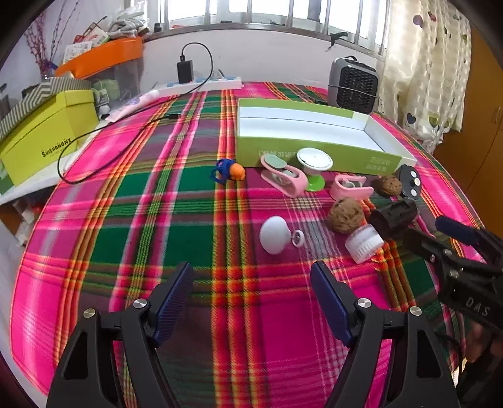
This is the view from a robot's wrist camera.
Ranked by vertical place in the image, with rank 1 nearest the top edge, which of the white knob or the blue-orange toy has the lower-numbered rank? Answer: the blue-orange toy
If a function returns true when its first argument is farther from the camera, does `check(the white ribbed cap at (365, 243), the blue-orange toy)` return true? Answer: no
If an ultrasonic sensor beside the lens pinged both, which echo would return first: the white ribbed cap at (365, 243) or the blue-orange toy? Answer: the white ribbed cap
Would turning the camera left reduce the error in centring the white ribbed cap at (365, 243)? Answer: no
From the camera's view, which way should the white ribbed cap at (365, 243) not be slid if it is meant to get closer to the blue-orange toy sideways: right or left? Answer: right
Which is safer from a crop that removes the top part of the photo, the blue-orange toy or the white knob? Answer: the white knob
